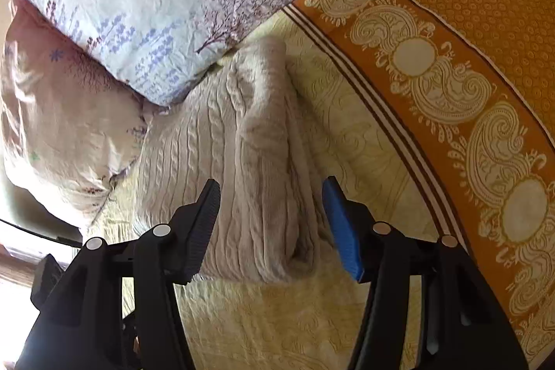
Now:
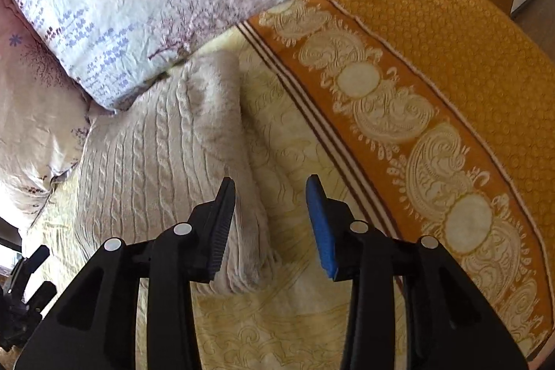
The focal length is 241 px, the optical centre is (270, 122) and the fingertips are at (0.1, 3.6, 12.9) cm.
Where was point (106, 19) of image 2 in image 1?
[146, 21]
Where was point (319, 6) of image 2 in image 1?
out of view
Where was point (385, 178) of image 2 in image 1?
[446, 162]
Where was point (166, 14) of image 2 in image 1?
[208, 8]
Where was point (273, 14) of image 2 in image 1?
out of view
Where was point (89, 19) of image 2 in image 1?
[129, 23]
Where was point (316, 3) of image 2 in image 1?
out of view
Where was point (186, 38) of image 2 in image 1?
[232, 28]
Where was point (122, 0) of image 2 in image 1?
[159, 1]
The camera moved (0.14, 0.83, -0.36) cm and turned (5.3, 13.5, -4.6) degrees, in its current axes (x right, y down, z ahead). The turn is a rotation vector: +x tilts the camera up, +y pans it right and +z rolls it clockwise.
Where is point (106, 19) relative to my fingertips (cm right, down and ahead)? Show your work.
Match in image 1: (146, 21)
Lens distortion: too large to triangulate
Estimated depth ≈ 20.6 cm
Right of the camera ≈ -18.5 cm
Down from the camera ≈ -11.6 cm
From the fingertips = (right, down, depth) − fingertips = (-18.5, -11.6, 20.6) − (0.1, 3.6, 12.9) = (-18.6, -15.2, 7.7) cm
Between the fingers? no
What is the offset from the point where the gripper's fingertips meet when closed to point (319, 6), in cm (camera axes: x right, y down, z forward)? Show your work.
Match in image 1: out of view, so can't triangulate
Estimated depth ≈ 25.3 cm
Right of the camera ≈ 5.7 cm
Down from the camera ≈ -13.6 cm
From the fingertips = (right, down, depth) − fingertips = (5.7, -13.6, 25.3) − (0.1, 3.6, 12.9) = (5.6, -17.2, 12.4) cm
Between the fingers? no
